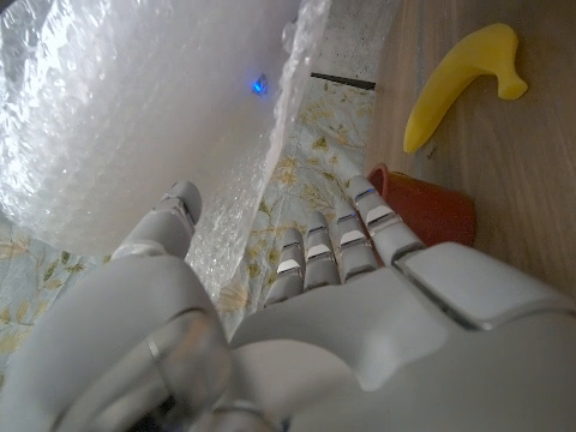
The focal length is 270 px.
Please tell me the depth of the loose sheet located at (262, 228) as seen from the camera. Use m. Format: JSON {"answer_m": 0.57}
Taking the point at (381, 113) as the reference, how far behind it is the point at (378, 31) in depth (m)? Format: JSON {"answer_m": 0.20}
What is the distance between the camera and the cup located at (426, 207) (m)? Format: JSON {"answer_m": 0.22}
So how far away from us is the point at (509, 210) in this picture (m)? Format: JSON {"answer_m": 0.19}
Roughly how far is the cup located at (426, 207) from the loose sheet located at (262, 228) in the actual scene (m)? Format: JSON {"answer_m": 0.39}
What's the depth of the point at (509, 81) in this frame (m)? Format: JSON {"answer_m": 0.21}
